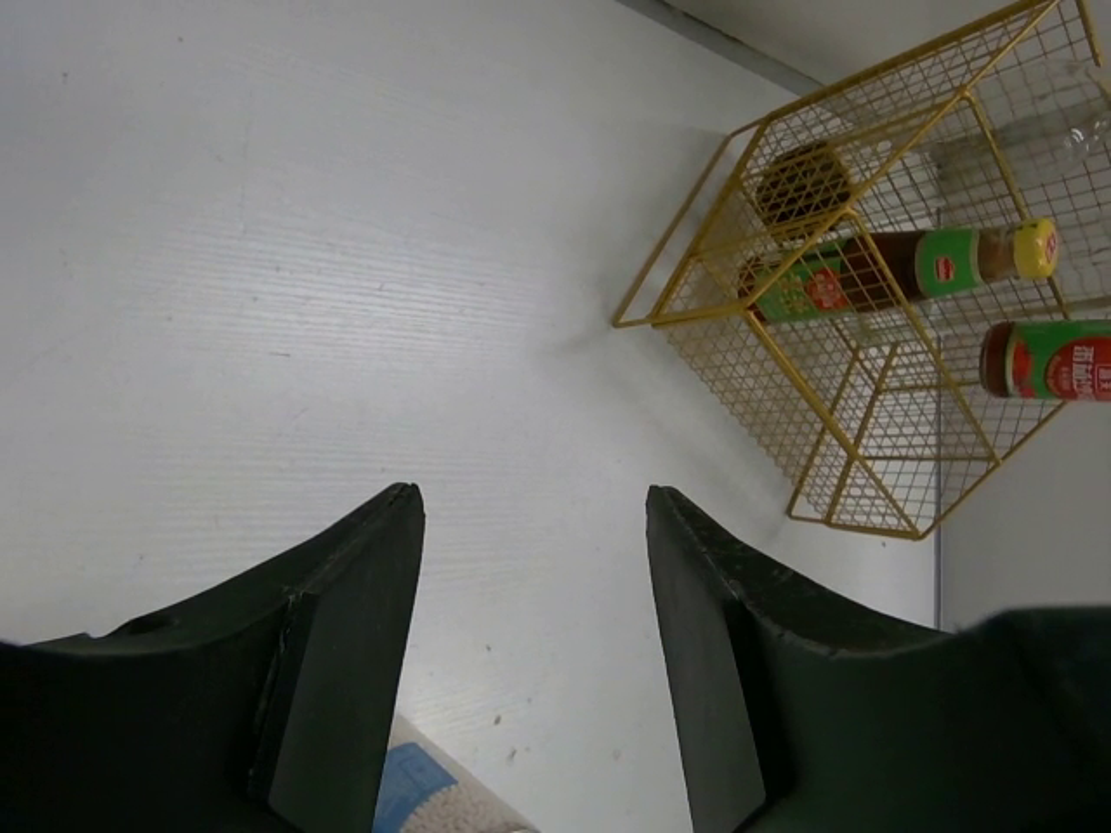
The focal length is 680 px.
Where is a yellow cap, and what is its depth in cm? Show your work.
Location: (1035, 238)
Endpoints: (1036, 219), (1036, 278)
Span in the image = 278 − 219 = 59 px
Actual span ≈ 3.1 cm
Depth = focal length × actual span / span in the image = 680 × 3.1 / 59 = 35.7 cm
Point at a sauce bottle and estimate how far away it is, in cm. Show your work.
Location: (1032, 360)
Endpoints: (1045, 323), (1045, 398)
Span in the image = 398 − 323 = 75 px
Actual span ≈ 4.7 cm
Depth = focal length × actual span / span in the image = 680 × 4.7 / 75 = 42.6 cm
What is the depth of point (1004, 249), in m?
0.369
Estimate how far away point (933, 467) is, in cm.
74.9
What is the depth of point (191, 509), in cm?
31.9
